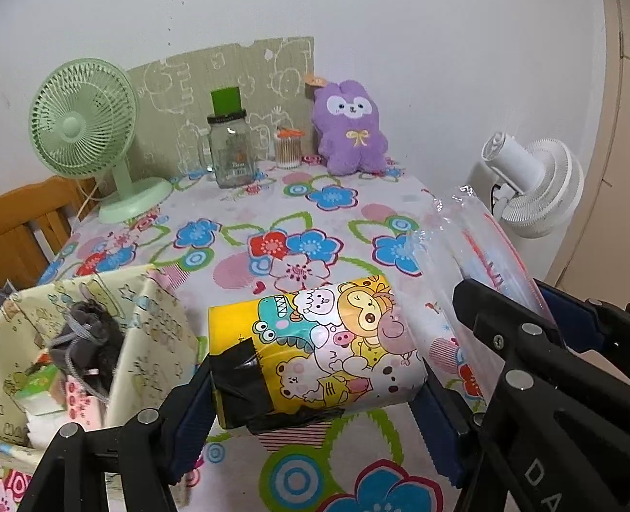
1. Is it the case that the spot at pixel (146, 324) is closer to the camera than the spot at pixel (259, 383)? Write 1 for yes and 0 for no.
0
2. distance from the spot at pixel (413, 286) to the spot at pixel (146, 324)? I need it in mm. Roughly is fine.
256
3. Does the spot at pixel (500, 345) sit beyond the 30 millimeters mark from the camera? Write 1 for yes and 0 for no.
1
4. What's the depth to the spot at pixel (413, 286)? I need it in mm. Roughly is fine.
306
5. Of the spot at pixel (258, 344) and the spot at pixel (194, 82), which one is farther from the camera?
spot at pixel (194, 82)
6. How far back from the lens is the spot at pixel (140, 215)? I need it in mm. Roughly is fine.
486
